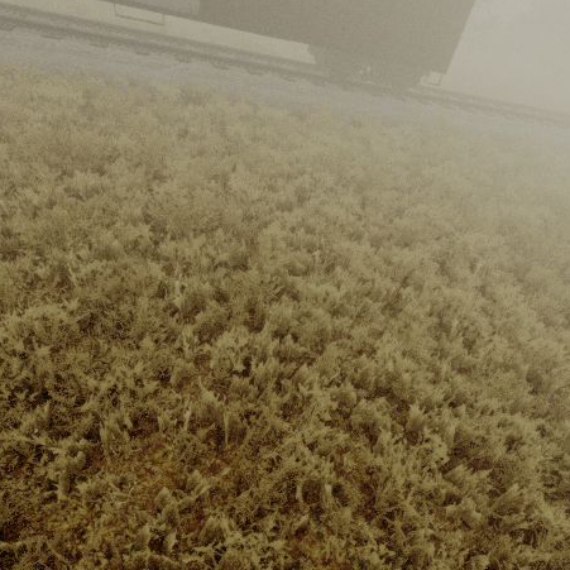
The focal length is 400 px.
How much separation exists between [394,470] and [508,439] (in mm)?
1869

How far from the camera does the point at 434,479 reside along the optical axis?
11.4 ft

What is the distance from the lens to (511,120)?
15374 mm

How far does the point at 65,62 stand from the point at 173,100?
2652 millimetres

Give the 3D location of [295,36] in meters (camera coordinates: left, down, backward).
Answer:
(-0.32, -6.89, -11.21)

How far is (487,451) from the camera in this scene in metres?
4.12

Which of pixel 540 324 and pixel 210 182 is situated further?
pixel 210 182

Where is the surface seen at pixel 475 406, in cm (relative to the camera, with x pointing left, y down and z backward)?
(-211, 133, -431)

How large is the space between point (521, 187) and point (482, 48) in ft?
83.2

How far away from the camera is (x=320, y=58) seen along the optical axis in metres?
13.0

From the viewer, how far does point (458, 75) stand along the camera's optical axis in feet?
78.9

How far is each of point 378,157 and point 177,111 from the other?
4.77 metres

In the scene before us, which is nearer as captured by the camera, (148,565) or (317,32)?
(148,565)

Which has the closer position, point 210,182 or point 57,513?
point 57,513

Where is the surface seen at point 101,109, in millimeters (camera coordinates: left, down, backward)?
(3594, -3484, -8293)

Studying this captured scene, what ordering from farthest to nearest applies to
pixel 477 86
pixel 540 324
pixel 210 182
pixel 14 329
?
pixel 477 86 > pixel 210 182 > pixel 540 324 > pixel 14 329

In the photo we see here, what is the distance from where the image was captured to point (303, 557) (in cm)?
316

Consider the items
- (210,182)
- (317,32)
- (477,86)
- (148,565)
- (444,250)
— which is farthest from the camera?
(477,86)

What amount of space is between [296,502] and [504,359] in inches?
128

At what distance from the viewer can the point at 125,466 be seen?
11.4 feet

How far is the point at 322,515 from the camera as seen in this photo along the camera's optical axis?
3430mm

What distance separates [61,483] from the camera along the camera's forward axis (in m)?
3.11

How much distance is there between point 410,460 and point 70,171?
21.1 ft
